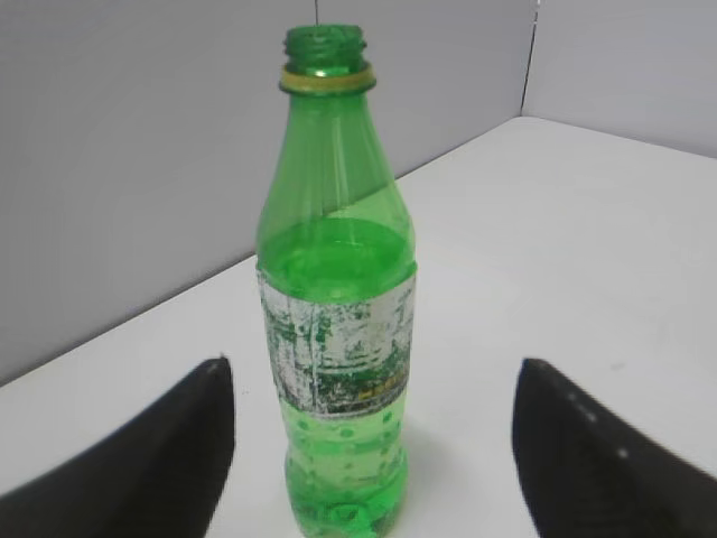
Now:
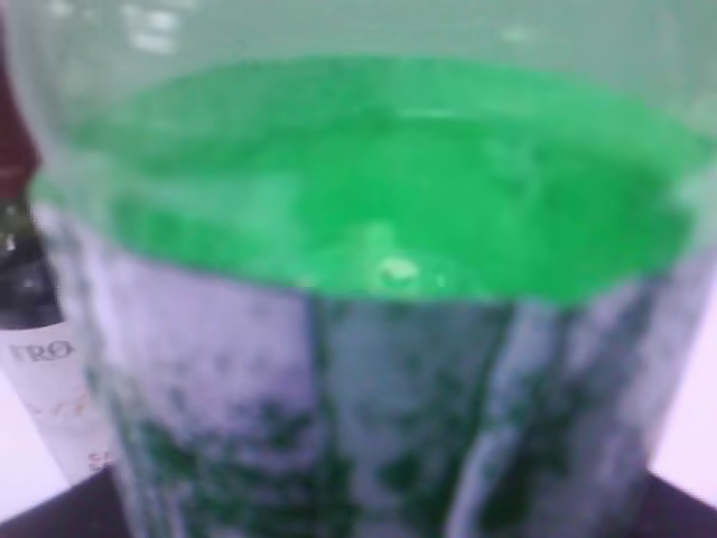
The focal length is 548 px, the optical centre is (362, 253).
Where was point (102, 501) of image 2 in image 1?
on the gripper
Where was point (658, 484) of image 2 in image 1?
on the gripper
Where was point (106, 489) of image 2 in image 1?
on the gripper
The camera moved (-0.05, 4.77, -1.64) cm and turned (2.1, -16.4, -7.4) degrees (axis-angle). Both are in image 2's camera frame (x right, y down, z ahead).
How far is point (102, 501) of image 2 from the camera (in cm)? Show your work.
In image 1: it moves with the camera, so can't triangulate
Depth: about 6.8 cm
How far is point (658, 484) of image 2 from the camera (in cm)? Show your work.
In image 1: it moves with the camera, so can't triangulate
Depth: about 7.2 cm
